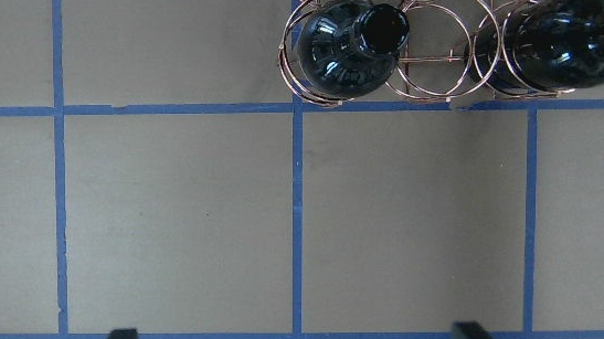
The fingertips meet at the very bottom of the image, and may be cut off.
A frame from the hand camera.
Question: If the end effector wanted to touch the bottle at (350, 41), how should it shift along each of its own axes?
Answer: right 4.3cm, up 10.8cm, forward 14.3cm

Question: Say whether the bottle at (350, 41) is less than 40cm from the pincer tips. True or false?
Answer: true

